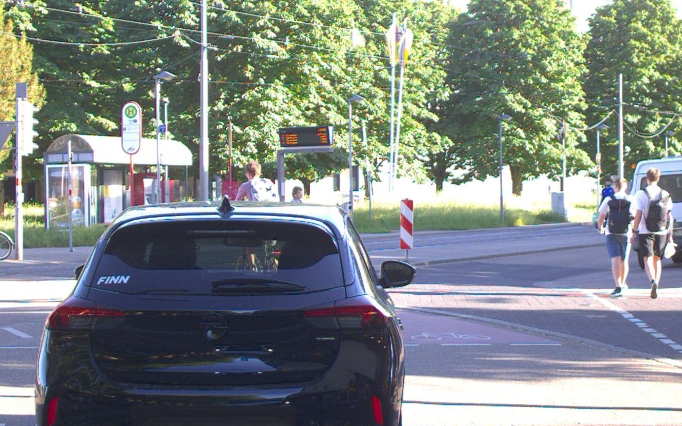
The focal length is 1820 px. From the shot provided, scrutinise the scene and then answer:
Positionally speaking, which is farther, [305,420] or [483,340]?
[483,340]

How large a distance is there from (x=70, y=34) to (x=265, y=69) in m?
7.39

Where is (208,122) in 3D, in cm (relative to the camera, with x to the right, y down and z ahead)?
(-493, -338, 6811)

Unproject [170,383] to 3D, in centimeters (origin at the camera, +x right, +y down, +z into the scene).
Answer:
(-74, 73, 787)

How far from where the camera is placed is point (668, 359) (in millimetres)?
16459

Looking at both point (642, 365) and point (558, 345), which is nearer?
point (642, 365)

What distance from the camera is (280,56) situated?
217ft

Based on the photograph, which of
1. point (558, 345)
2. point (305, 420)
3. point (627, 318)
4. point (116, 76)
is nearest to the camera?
point (305, 420)

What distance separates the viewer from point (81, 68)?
67185 millimetres

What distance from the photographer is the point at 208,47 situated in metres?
66.2

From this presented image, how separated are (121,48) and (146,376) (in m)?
66.9

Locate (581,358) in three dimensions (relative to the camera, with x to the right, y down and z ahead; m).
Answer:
(2.18, 1.31, 16.55)

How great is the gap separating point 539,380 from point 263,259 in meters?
6.75

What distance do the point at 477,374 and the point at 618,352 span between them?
8.47 feet

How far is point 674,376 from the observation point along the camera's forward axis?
48.9 ft

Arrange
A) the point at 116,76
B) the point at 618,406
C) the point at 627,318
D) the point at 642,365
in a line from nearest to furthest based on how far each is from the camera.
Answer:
the point at 618,406 → the point at 642,365 → the point at 627,318 → the point at 116,76

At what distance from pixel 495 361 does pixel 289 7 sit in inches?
1953

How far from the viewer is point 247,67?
67.9m

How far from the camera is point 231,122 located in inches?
2648

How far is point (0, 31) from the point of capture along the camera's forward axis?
183ft

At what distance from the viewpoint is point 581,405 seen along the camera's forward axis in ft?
42.7

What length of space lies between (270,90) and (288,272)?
59.9 metres
